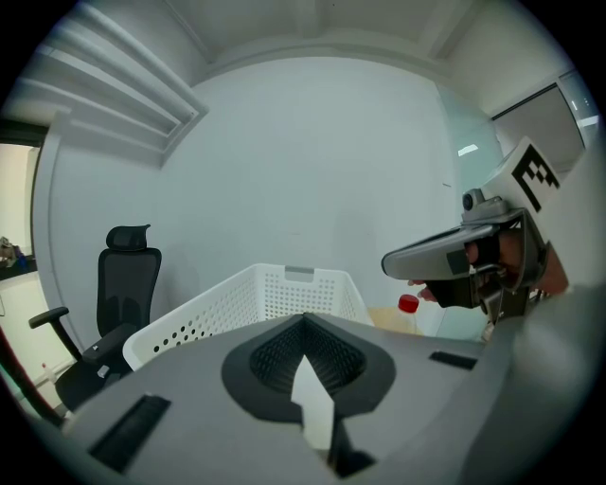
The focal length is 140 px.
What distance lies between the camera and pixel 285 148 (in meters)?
0.790

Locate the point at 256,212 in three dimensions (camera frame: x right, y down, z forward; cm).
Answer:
(-29.2, -18.9, 84.3)

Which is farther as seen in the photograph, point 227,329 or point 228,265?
point 228,265

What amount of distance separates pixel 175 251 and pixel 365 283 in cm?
142.6

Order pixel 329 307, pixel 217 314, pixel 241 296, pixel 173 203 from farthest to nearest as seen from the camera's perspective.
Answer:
1. pixel 173 203
2. pixel 329 307
3. pixel 241 296
4. pixel 217 314

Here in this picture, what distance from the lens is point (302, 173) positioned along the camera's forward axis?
0.800 m

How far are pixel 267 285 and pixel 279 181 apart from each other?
0.654 meters

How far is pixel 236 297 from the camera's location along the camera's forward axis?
0.943ft

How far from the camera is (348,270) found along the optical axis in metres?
0.834

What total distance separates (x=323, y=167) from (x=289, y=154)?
0.224 metres

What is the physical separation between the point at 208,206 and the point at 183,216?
263 millimetres

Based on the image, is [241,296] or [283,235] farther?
[283,235]

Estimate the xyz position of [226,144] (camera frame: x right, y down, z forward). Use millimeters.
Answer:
(-537, -692, 810)

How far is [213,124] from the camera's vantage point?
2.619ft

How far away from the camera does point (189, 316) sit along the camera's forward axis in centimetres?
16.4

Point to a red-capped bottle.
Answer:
(408, 305)

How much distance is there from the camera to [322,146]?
2.539ft

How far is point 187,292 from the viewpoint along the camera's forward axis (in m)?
0.948
